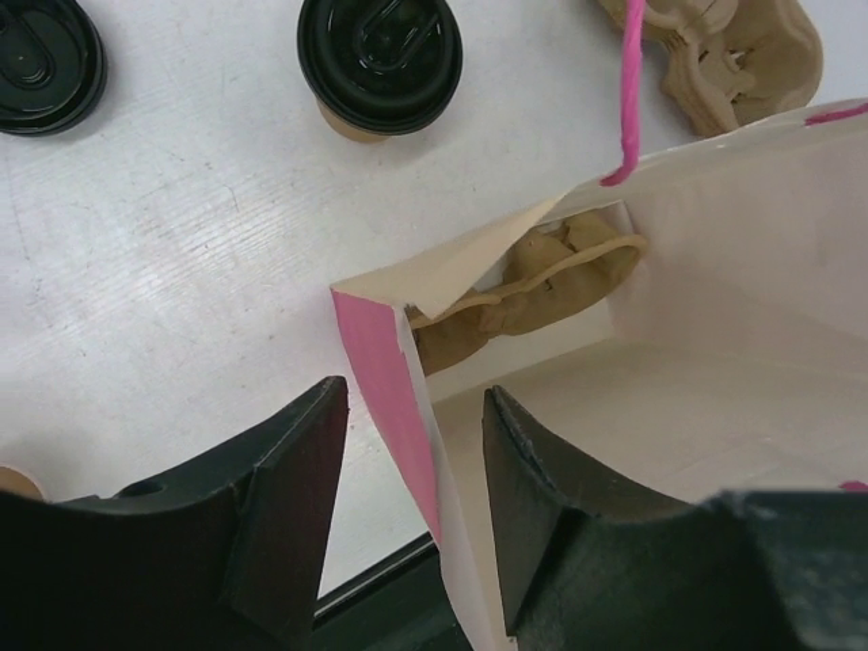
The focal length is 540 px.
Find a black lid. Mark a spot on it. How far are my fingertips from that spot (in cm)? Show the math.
Where the fingertips would meet: pixel (413, 393), depth ≈ 14.9 cm
Black lid: pixel (380, 61), depth ≈ 27.1 cm
Forward = object depth − fingertip depth = 27.1 − 14.9 = 12.2 cm
Right of the fingertips ≈ -2.1 cm
Down from the fingertips ≈ -15.5 cm
Straight-line distance = √(forward² + right² + down²) = √(12.2² + (-2.1)² + (-15.5)²) = 19.8 cm
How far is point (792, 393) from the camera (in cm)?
24.8
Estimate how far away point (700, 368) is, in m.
0.313
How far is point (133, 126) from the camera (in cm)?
33.8
